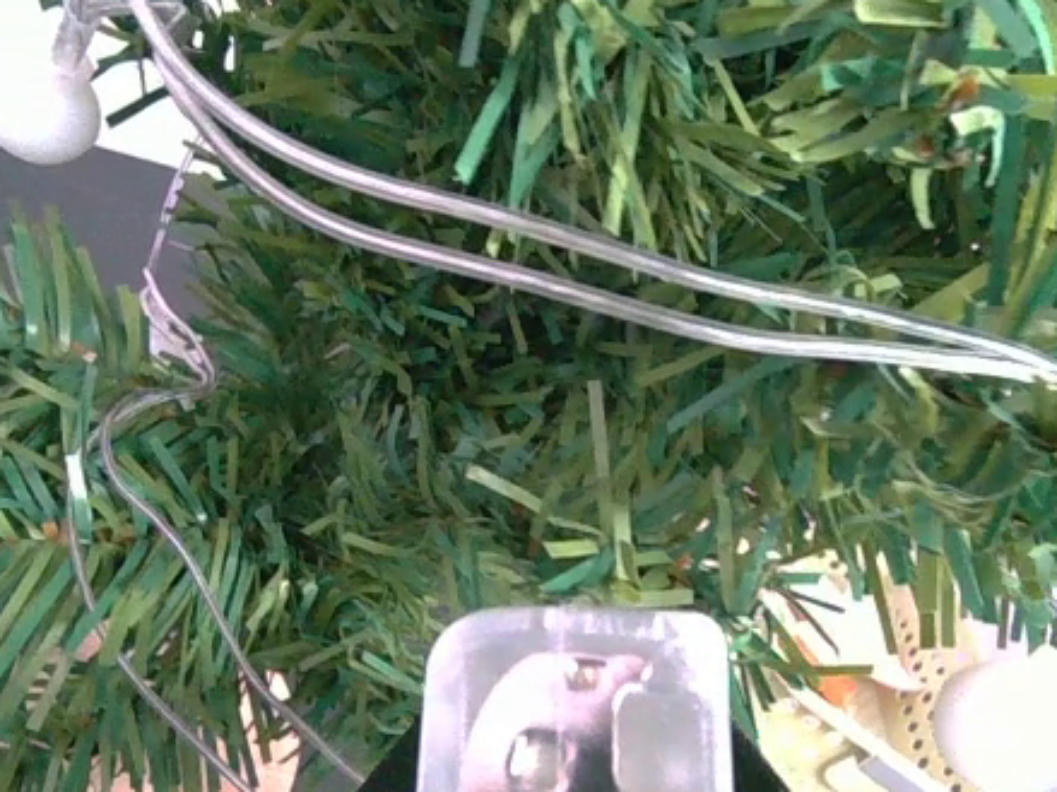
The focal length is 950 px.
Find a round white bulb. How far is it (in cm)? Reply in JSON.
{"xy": [42, 114], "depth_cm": 12.9}
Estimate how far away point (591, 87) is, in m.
0.081
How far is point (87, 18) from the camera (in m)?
0.121
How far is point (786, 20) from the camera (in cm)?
7.9
